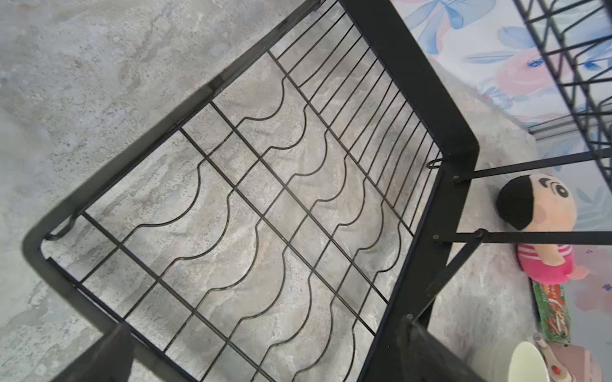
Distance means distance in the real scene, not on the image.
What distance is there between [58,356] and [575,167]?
0.975 metres

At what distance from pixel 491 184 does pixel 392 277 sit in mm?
323

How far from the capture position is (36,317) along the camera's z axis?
167mm

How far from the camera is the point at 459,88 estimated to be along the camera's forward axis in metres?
0.561

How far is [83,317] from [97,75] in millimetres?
172

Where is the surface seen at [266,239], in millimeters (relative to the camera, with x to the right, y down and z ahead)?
(-40, 43, 270)

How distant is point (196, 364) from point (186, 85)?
0.225 meters

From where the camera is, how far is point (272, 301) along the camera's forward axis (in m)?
0.267

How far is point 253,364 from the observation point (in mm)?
248

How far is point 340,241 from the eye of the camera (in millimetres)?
322

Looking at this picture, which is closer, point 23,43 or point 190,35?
point 23,43

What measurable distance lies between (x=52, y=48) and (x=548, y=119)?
954mm

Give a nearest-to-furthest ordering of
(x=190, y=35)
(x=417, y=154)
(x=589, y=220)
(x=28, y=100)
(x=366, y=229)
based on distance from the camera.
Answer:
(x=28, y=100) → (x=190, y=35) → (x=366, y=229) → (x=417, y=154) → (x=589, y=220)

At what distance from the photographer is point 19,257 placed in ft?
0.539

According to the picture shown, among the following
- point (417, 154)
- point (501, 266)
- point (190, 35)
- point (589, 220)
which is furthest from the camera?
point (589, 220)

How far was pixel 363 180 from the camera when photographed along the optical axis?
352mm

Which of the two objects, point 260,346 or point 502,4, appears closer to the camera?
point 260,346

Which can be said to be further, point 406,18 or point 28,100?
point 406,18

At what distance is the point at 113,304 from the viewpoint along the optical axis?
19.3cm

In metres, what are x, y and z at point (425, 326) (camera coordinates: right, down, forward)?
(0.114, 0.123, 0.302)

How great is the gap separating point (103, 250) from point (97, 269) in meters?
0.013

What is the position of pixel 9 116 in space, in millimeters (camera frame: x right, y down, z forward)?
(-206, -48, 168)

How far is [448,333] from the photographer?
1.384 ft
